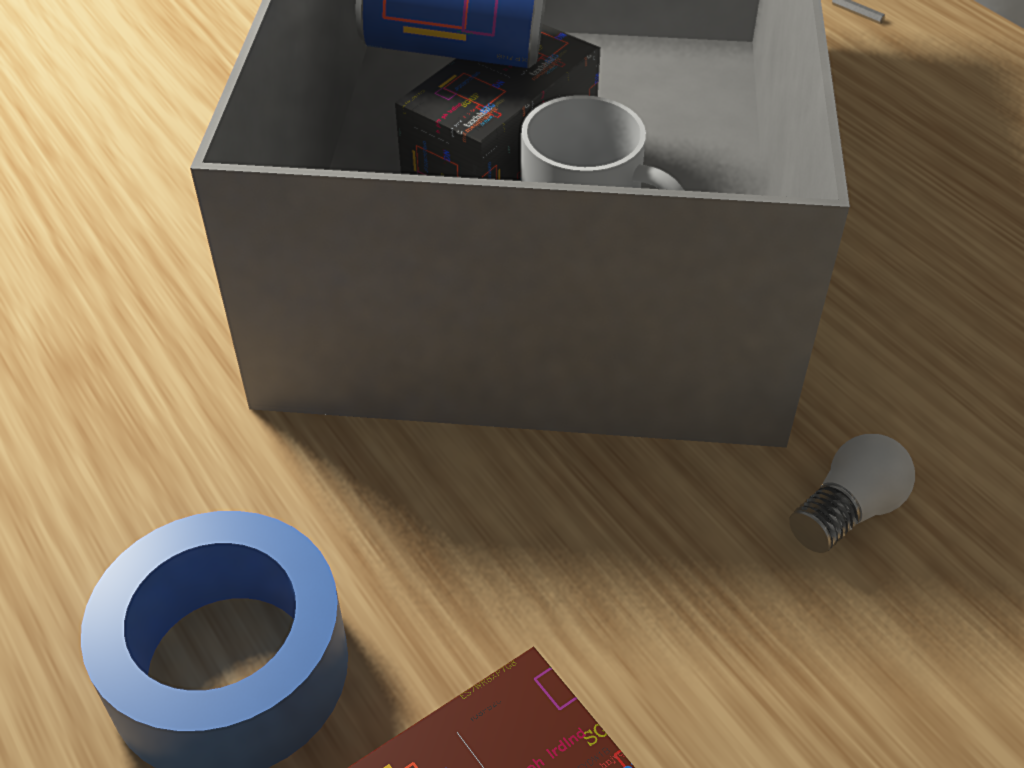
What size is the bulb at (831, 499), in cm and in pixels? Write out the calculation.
Physical span ≈ 7.0 cm
Endpoints: (790, 525), (907, 453)
Apparent span = √((907 - 790)² + (525 - 453)²) = 137 px
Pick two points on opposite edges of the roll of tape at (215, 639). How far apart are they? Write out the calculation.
Physical span ≈ 11.5 cm
Endpoints: (81, 639), (345, 639)
Apparent span = 345 - 81 = 264 px
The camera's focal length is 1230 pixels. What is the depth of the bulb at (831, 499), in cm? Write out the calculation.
Distance = focal length · physical span / apparent span = 1230 · 7.0 / 137 = 62.8 cm
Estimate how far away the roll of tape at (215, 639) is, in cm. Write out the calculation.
Distance = focal length · physical span / apparent span = 1230 · 11.5 / 264 = 53.6 cm
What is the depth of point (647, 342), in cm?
62.3
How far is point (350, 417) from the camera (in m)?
0.688
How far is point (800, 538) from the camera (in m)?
0.618
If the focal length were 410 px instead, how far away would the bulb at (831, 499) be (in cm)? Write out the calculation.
Distance = focal length · physical span / apparent span = 410 · 7.0 / 137 = 20.9 cm
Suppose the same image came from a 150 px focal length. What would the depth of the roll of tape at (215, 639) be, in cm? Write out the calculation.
Distance = focal length · physical span / apparent span = 150 · 11.5 / 264 = 6.5 cm
